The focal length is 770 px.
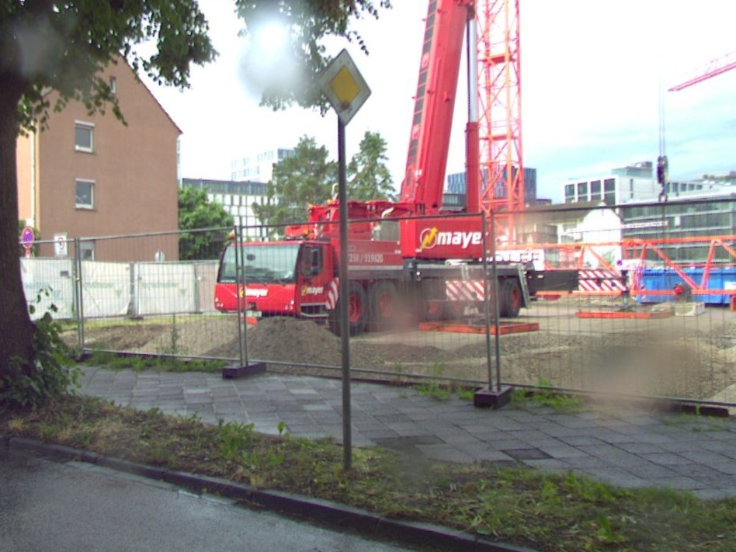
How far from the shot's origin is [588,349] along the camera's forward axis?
20.1 m

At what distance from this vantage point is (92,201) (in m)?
35.9

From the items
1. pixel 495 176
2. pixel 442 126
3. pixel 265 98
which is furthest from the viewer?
pixel 495 176

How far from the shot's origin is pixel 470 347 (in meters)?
18.2

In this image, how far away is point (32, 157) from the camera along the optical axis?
108ft

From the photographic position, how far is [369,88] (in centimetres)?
585

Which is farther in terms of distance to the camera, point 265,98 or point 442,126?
point 442,126

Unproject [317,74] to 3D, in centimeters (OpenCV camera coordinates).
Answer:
(-36, -138, 545)

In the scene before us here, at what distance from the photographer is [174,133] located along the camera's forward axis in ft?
134

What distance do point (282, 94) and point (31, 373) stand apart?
5493 mm

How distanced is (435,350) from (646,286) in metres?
22.8

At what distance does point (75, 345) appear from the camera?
811cm

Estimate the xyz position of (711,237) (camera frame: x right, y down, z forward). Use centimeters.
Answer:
(1361, -157, 3516)

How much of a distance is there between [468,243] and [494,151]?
22112 mm

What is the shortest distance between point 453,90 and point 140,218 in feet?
59.4

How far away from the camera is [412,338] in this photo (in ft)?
64.8

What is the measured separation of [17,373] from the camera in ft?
24.7

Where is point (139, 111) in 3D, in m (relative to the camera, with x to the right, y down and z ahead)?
(-11.81, -8.35, 38.74)

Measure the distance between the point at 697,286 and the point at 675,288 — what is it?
9.50ft

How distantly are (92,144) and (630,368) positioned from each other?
2651 centimetres

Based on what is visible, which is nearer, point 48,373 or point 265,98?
point 48,373

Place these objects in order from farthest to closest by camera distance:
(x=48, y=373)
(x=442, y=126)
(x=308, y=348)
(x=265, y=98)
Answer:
(x=442, y=126), (x=308, y=348), (x=265, y=98), (x=48, y=373)

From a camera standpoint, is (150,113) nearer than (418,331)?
No
